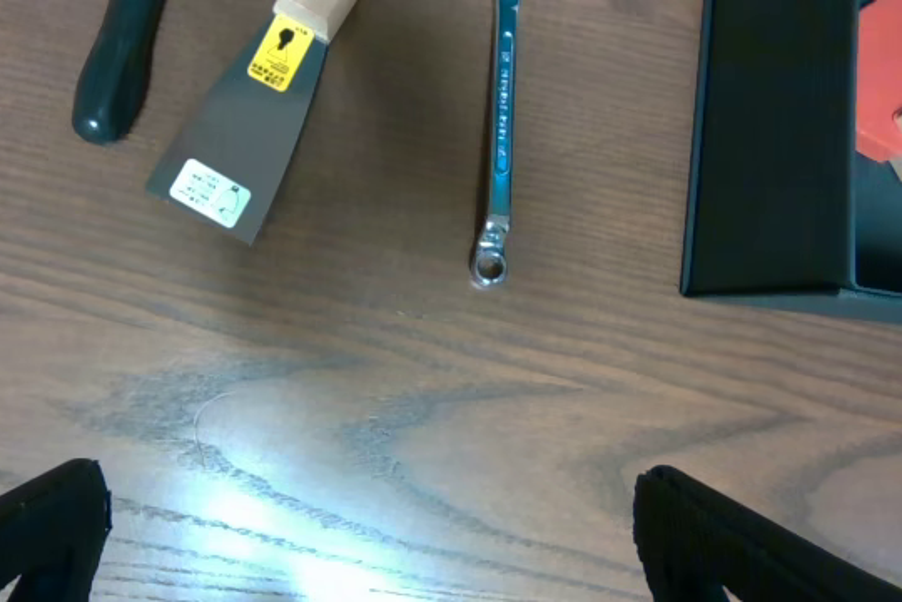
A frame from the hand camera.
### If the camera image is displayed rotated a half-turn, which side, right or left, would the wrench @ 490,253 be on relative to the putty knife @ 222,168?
left

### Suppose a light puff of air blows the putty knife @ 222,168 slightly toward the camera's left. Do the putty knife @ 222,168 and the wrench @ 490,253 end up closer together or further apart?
further apart

